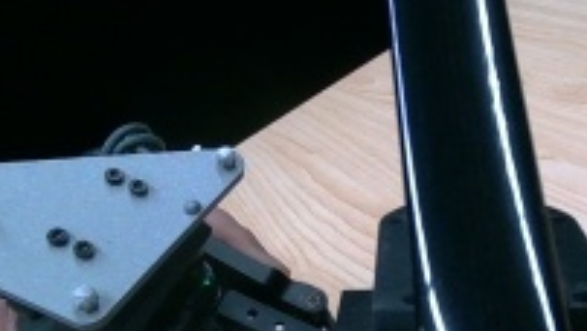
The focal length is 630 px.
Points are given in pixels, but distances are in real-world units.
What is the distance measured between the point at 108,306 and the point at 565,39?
45.9cm

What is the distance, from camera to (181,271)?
0.18 metres

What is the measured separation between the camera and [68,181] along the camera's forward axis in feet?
0.54

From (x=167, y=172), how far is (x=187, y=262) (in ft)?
0.09

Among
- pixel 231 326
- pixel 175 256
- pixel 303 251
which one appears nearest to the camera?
pixel 175 256

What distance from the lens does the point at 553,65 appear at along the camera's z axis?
47.7 cm

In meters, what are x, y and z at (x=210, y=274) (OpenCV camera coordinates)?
(-0.026, 0.035, 0.210)

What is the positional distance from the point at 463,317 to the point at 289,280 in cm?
15.2

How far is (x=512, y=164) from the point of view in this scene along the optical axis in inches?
2.94

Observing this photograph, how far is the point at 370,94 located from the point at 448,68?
490mm

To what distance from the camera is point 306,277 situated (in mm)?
404

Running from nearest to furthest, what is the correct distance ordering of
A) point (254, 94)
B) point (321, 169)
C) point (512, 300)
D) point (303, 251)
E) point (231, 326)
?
point (512, 300) → point (231, 326) → point (303, 251) → point (321, 169) → point (254, 94)

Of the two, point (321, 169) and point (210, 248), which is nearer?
point (210, 248)

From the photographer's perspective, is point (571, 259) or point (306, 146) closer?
point (571, 259)

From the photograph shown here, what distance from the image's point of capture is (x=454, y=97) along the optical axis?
8.0 centimetres

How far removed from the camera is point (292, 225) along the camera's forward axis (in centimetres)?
45.7

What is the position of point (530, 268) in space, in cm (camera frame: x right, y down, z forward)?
(2.7, 1.2, 6.9)

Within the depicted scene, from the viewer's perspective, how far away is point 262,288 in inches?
8.24

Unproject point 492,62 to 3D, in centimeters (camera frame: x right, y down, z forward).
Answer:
(2.6, -1.4, 8.1)

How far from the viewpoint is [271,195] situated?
0.50 meters

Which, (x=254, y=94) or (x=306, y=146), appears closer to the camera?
(x=306, y=146)

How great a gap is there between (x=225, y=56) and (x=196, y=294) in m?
0.75

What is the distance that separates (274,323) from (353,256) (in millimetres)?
199
